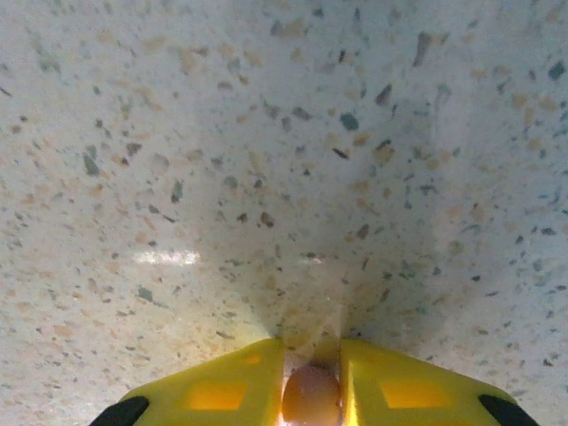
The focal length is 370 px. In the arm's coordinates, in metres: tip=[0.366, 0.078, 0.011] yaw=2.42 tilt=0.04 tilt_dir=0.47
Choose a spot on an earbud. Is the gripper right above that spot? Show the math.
Earbud: at (311, 398)
Where the gripper would land: (311, 357)
Offset right in the image: about 0.000 m
Offset up in the image: about -0.005 m
Image right, in the arm's axes = (cos(yaw), sin(yaw)) = (cos(2.42), sin(2.42)) = (-0.751, 0.661)
Image up, in the arm's axes = (-sin(yaw), cos(yaw)) = (-0.661, -0.751)
Move = offset right * image right + offset up * image up = 0.000 * (-0.751, 0.661) + (-0.005) * (-0.661, -0.751) = (0.003, 0.004) m
Target = tip + move = (0.366, 0.078) + (0.003, 0.004) = (0.369, 0.082) m
Length of the move = sqrt(0.003^2 + 0.004^2) = 0.005 m
Lined up (within 0.02 m)? 0.005 < 0.02, so yes
